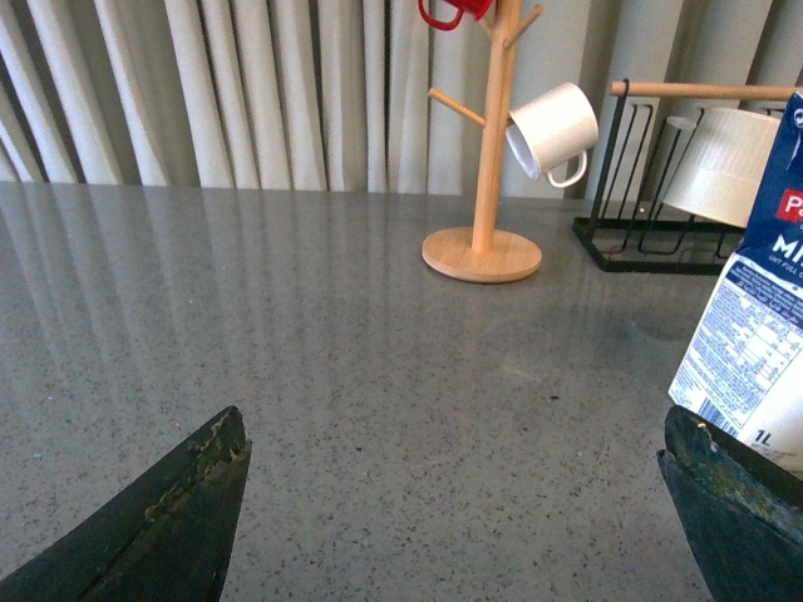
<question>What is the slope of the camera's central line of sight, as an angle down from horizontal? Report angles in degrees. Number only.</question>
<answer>29</answer>
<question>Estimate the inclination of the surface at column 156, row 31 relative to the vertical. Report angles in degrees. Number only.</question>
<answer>5</answer>
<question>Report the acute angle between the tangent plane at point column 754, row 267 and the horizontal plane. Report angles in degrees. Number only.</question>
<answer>67</answer>
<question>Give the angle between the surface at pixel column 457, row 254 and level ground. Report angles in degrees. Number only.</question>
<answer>0</answer>
